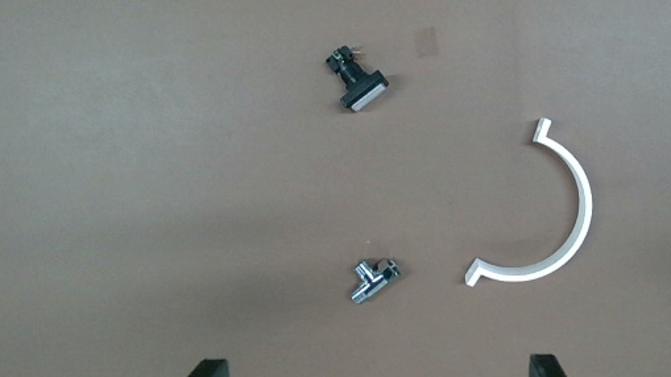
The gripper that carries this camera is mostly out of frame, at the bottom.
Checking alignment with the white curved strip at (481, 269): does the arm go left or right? right
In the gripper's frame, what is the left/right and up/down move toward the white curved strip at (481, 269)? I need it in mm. right: 82; down: 72
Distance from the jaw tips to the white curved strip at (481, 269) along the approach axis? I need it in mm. 380
